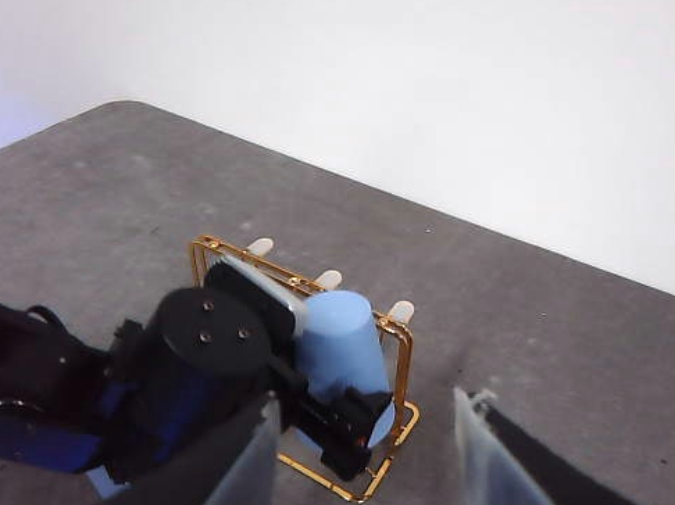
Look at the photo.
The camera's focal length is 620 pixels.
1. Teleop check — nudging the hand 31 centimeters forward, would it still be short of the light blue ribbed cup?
Nope
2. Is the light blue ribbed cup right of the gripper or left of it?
Left
